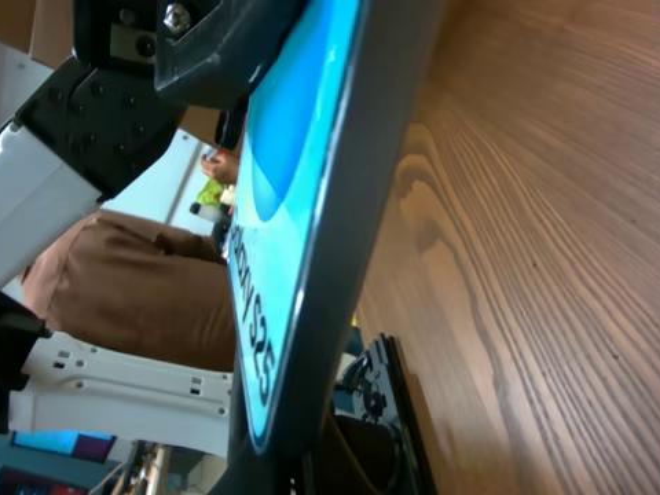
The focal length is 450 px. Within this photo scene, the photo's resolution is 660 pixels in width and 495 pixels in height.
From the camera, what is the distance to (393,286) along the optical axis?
1.970 ft

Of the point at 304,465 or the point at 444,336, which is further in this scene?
the point at 444,336

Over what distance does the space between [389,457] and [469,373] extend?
11.0 centimetres

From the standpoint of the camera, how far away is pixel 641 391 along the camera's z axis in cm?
29.7

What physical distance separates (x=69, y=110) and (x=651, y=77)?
1.377 ft

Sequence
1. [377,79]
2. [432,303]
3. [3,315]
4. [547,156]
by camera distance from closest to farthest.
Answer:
[377,79] < [3,315] < [547,156] < [432,303]

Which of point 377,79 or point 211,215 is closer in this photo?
point 377,79

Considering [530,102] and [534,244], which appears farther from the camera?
[530,102]

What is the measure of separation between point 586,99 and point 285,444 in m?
0.460

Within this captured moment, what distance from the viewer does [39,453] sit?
1.905m

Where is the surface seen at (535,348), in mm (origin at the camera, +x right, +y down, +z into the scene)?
(167, 82, 376)

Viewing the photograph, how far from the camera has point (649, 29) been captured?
1.279ft

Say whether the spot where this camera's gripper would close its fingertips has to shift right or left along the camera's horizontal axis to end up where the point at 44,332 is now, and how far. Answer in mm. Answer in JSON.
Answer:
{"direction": "left", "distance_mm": 214}

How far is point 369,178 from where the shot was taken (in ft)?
0.156

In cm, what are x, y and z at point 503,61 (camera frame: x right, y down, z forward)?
(21.1, -22.7, 55.8)

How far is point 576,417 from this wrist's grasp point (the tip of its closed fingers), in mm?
307

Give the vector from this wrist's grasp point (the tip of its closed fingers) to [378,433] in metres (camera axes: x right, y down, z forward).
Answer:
(0.055, 0.149, 0.348)

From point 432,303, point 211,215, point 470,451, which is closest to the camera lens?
point 470,451

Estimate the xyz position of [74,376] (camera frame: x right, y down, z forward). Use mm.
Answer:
(-187, 95, 313)

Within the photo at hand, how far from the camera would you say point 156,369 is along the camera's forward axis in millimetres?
349

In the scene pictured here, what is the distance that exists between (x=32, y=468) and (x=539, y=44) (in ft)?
7.807

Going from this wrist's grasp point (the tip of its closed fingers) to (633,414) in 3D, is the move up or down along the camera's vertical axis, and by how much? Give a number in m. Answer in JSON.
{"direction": "down", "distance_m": 0.072}

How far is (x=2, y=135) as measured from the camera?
8.11 inches

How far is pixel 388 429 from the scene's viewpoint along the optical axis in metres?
0.457

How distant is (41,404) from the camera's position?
30.2 cm

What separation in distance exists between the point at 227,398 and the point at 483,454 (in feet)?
0.721

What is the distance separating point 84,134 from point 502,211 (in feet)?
1.295
